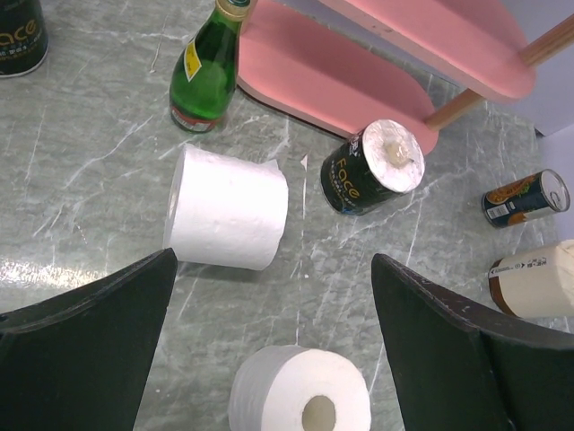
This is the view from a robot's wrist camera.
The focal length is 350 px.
In a y-up frame laid over the photo, is the y component of the offset vector from the upright roll at (300, 405) toward the green bottle at (208, 75) negative or positive?
a) positive b) negative
a) positive
Seen from the wrist camera, if the arm fetches the green bottle at (208, 75) and brings it back to the gripper's starting point, is the trip out a move to the left?
a) no b) yes
b) yes
Which word wrongly describes where the green bottle at (208, 75) is relative to the dark-banded roll at (372, 170), right or left?
a) left b) right
b) right
Would pushing the white roll at (229, 220) toward the dark-banded roll at (372, 170) send it rightward in this image?
a) yes b) no
a) yes
